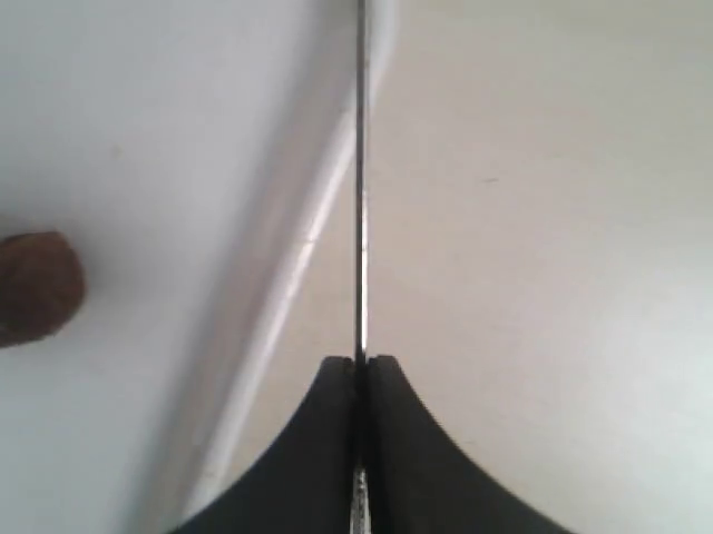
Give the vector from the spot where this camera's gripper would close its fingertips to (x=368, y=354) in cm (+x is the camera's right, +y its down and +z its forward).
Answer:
(0.2, -0.1, 4.3)

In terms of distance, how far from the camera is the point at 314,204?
0.141m

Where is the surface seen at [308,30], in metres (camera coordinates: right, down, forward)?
(-0.012, -0.054, 0.139)

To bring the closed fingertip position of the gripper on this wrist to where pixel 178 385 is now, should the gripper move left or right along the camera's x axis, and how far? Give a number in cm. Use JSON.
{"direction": "left", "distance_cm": 4.9}

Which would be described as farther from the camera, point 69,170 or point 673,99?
point 673,99

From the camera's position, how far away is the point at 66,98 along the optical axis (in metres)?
0.130

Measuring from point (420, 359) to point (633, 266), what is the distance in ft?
0.248

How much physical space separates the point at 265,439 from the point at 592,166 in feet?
0.417

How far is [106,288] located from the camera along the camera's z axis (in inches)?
5.54

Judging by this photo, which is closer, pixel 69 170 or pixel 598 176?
pixel 69 170

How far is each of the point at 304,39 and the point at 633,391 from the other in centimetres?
15.5

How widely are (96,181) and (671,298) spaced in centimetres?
17.8

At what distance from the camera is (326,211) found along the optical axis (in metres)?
0.151

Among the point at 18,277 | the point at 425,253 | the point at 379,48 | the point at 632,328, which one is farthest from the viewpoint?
the point at 632,328

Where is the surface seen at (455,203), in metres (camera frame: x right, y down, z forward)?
(0.029, -0.012, 0.160)

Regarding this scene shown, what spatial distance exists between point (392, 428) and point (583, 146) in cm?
11.7

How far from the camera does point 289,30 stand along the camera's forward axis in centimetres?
13.8

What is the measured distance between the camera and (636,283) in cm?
17.9

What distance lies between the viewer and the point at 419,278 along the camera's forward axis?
0.531ft

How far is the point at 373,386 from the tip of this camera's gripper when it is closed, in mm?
23

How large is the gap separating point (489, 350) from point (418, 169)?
0.062 metres

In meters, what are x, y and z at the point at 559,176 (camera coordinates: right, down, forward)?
(0.061, -0.021, 0.165)

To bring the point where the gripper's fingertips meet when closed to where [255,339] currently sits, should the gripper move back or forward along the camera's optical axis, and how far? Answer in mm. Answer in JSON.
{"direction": "forward", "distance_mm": 26}

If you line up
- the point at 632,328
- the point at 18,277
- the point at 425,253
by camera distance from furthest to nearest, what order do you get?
the point at 632,328 → the point at 425,253 → the point at 18,277

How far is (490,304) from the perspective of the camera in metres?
0.169

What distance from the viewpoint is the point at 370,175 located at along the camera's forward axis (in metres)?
0.152

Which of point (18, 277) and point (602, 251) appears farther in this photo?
point (602, 251)
